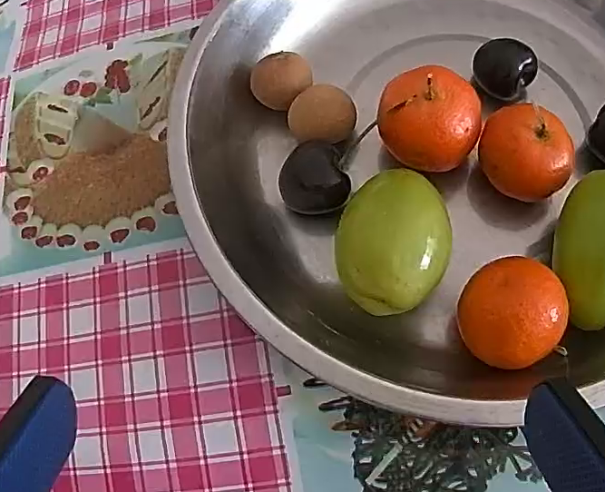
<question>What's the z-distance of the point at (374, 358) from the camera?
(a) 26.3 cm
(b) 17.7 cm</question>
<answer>(b) 17.7 cm</answer>
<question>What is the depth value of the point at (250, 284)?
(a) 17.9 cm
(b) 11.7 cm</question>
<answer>(a) 17.9 cm</answer>
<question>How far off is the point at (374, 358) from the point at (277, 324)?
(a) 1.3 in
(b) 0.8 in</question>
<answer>(a) 1.3 in</answer>
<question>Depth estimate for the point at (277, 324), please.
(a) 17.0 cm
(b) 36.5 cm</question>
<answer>(a) 17.0 cm</answer>
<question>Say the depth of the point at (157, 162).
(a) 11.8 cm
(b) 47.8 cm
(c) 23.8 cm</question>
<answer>(c) 23.8 cm</answer>
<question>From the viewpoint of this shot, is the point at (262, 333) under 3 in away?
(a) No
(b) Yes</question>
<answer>(a) No</answer>
